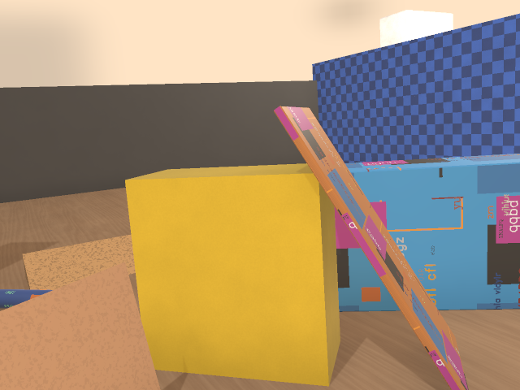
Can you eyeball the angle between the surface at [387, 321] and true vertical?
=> About 90 deg.
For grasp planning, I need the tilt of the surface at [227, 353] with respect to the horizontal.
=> About 90 deg.
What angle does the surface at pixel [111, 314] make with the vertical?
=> About 12 deg.
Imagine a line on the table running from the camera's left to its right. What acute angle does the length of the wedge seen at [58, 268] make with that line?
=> About 31 deg.
